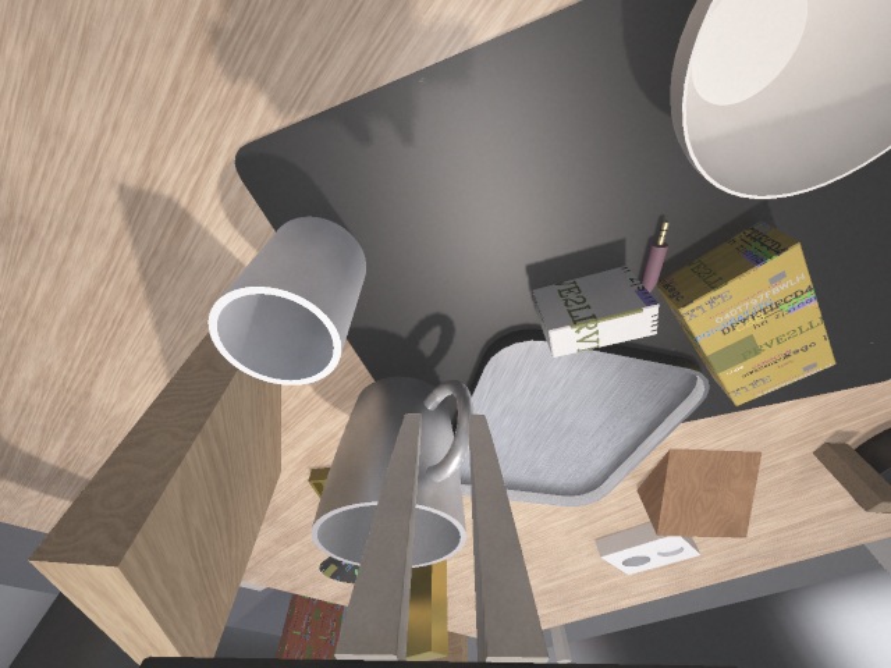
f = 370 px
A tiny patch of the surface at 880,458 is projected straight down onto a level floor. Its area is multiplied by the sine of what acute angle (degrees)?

8

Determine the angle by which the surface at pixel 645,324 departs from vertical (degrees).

90

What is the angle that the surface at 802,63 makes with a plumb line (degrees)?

43

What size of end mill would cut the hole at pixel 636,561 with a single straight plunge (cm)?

4

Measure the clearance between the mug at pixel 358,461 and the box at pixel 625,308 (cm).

6

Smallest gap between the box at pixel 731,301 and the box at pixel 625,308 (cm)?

2

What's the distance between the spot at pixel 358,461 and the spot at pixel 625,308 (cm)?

18

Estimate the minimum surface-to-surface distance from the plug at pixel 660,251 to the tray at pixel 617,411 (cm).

5

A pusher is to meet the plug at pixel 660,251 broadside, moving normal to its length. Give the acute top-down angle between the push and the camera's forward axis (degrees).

84

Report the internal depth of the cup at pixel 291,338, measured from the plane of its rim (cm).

7

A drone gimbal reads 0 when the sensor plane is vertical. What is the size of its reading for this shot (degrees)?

52

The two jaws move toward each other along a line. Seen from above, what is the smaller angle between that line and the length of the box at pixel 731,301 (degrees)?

48

